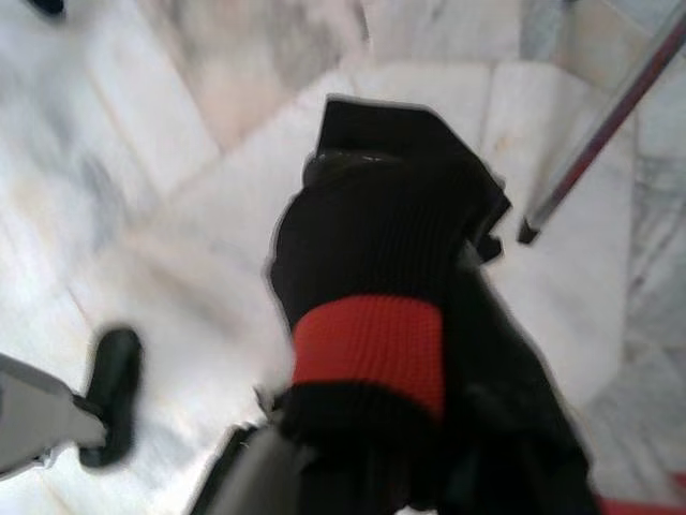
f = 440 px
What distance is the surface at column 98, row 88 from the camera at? roughly 67 centimeters
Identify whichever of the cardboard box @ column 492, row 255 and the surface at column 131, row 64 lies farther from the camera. no cardboard box in this image
